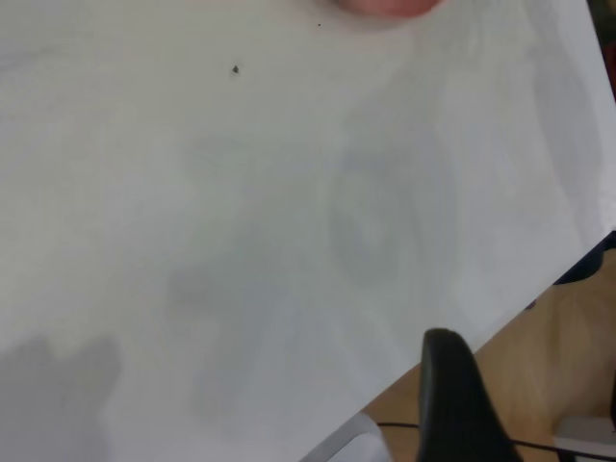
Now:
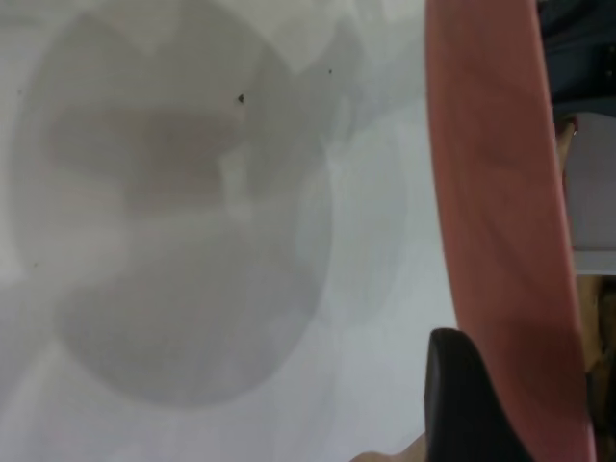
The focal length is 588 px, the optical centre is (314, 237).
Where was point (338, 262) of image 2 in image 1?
[362, 197]
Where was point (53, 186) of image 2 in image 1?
[90, 176]
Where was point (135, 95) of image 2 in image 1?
[140, 92]
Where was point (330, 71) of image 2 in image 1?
[319, 28]
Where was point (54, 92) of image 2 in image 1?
[74, 104]
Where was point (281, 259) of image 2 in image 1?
[304, 203]
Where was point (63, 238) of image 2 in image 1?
[106, 215]
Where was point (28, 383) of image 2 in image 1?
[104, 328]
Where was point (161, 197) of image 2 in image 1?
[181, 170]
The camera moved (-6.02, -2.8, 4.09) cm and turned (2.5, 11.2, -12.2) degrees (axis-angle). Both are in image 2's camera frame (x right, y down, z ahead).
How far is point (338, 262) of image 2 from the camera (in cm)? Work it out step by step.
Match in image 1: (362, 197)
Lens distortion: small
Corrected for the turn = (362, 197) rotated by (-2.5, -11.2, 12.2) degrees = (252, 221)
Disparity in x = 252 − 338 = -86 px
Pixels from centre = 252 − 314 = -62 px
Depth = (focal length × move right − pixels from centre × move ahead) / disparity = (588 × (-6.02) − (-62) × 4.09) / (-86) = (-3539.76 − (-253.58)) / (-86) = -3286.18 / (-86) = 38.2 cm
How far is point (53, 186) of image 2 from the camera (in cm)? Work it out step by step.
Match in image 1: (90, 176)
Lens distortion: small
Corrected for the turn = (90, 176) rotated by (-2.5, -11.2, 12.2) degrees = (-34, 134)
Disparity in x = -34 − 53 = -87 px
Pixels from centre = -34 − 314 = -348 px
Depth = (focal length × move right − pixels from centre × move ahead) / disparity = (588 × (-6.02) − (-348) × 4.09) / (-87) = (-3539.76 − (-1423.32)) / (-87) = -2116.44 / (-87) = 24.3 cm
